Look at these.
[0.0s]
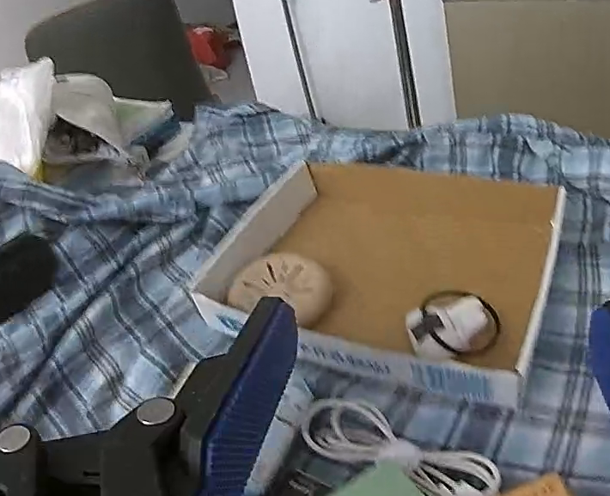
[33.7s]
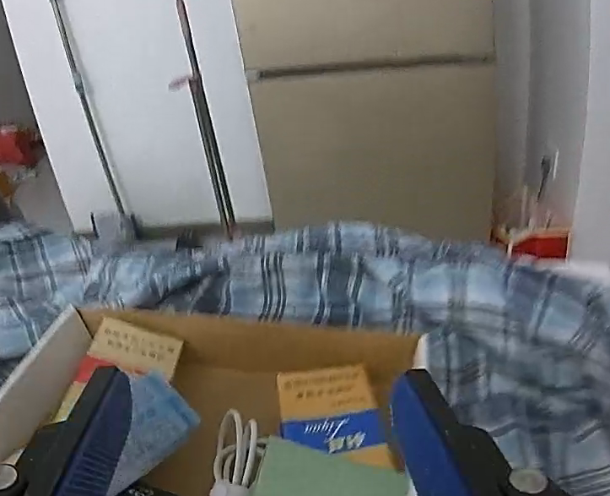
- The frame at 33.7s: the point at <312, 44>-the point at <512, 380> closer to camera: the point at <512, 380>
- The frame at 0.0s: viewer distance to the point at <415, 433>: 30.3 cm
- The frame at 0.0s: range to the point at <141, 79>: 101.9 cm
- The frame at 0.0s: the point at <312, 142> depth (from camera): 60.2 cm
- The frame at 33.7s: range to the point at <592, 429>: 25.1 cm
